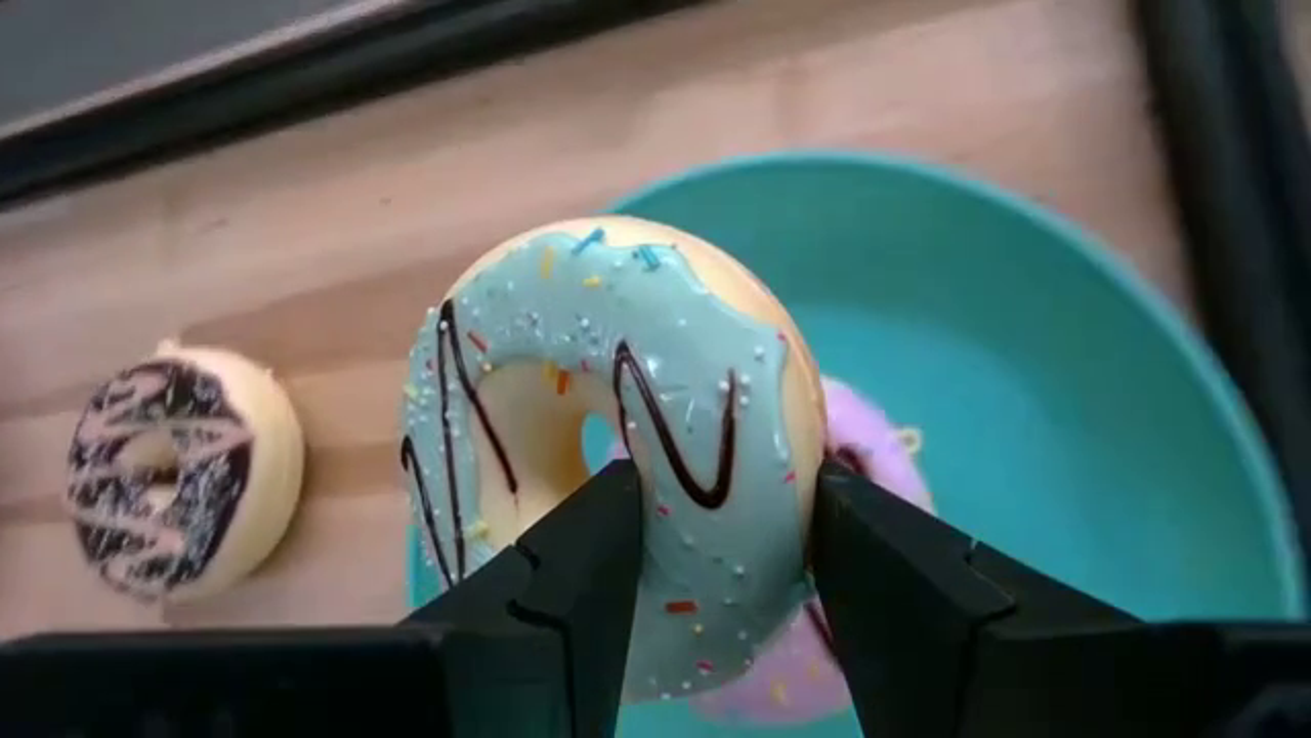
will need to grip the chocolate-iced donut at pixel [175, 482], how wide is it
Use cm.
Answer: Roughly 8.0 cm.
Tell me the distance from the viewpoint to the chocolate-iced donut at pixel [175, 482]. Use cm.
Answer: Roughly 21.3 cm from the viewpoint.
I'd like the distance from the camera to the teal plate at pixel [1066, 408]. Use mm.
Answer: About 156 mm.
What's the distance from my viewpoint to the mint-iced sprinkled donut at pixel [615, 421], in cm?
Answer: Looks like 10.4 cm.
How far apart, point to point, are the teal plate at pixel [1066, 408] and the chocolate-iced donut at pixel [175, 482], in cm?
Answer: ~26.0 cm
